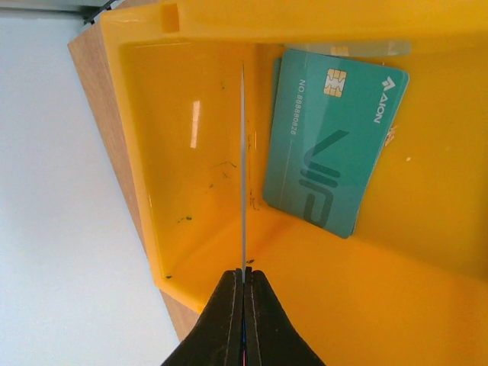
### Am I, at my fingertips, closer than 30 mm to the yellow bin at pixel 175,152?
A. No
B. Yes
A. No

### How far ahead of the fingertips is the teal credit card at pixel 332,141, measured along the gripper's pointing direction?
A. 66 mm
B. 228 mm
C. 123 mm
A. 66 mm

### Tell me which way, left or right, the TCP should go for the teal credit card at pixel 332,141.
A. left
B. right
B. right

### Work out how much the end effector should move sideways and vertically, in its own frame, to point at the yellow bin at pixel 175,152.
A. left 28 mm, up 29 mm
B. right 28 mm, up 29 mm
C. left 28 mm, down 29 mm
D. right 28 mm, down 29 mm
A. left 28 mm, up 29 mm

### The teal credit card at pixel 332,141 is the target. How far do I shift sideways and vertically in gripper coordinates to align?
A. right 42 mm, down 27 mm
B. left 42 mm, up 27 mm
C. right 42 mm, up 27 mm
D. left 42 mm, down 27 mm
C. right 42 mm, up 27 mm

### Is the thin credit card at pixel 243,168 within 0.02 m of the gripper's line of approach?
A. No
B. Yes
B. Yes

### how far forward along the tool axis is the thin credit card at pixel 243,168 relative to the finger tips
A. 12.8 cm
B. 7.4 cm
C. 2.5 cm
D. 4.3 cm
B. 7.4 cm

